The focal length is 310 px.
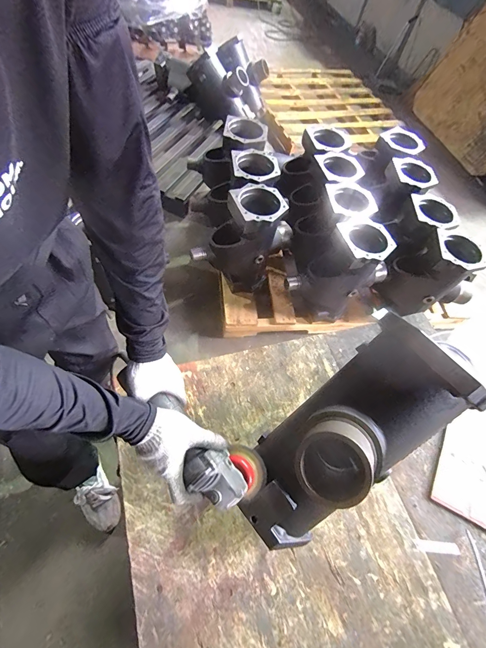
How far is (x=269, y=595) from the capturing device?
596 millimetres

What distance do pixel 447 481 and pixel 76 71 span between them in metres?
0.956

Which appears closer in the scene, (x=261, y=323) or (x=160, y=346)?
(x=160, y=346)

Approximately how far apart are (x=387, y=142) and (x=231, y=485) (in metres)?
1.706

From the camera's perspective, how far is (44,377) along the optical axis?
373 millimetres

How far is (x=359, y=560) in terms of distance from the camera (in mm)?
643

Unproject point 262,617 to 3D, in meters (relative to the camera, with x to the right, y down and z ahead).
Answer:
(0.035, 0.539, 0.579)

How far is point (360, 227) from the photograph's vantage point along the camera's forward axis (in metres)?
1.147

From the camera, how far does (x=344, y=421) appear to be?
1.496 ft

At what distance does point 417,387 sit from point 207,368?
19.09 inches

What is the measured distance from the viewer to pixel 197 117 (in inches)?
84.58

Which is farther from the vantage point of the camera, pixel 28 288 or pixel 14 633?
pixel 14 633

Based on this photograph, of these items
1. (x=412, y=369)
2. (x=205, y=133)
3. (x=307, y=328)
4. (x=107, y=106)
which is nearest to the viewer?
(x=107, y=106)

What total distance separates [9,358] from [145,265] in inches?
7.38

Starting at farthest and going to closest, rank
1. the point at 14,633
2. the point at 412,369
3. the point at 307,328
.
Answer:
the point at 307,328 → the point at 14,633 → the point at 412,369

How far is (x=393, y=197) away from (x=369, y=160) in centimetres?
25.8

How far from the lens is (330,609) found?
1.966ft

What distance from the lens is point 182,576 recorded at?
588 mm

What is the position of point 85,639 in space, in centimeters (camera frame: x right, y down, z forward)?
(-46.1, 92.8, 92.4)

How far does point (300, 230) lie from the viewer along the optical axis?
1.307m

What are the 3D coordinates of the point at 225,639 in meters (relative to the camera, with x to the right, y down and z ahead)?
(-0.031, 0.558, 0.557)

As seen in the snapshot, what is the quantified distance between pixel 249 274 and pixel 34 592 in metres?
1.275

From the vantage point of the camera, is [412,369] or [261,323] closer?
[412,369]
